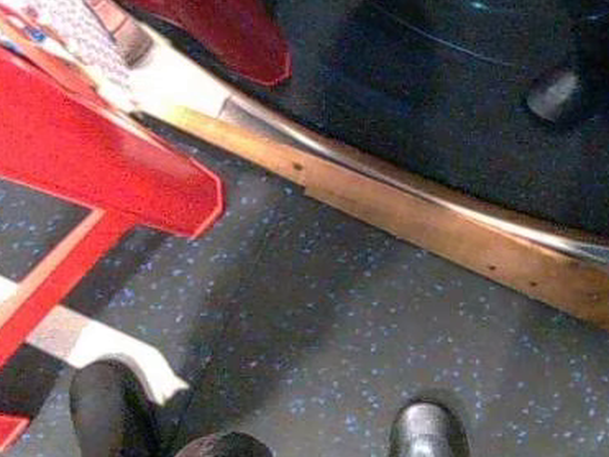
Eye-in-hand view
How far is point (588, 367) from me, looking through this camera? Point (588, 367) appears at a camera distance of 21.9 in.
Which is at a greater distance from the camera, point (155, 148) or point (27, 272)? Of the pair point (155, 148) and point (27, 272), the one farther out is point (27, 272).
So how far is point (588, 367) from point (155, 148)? The direct distance between point (588, 367) and point (155, 148) works out to 16.2 in.
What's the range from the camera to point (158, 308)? The range from the camera to point (158, 308) is 24.8 in.
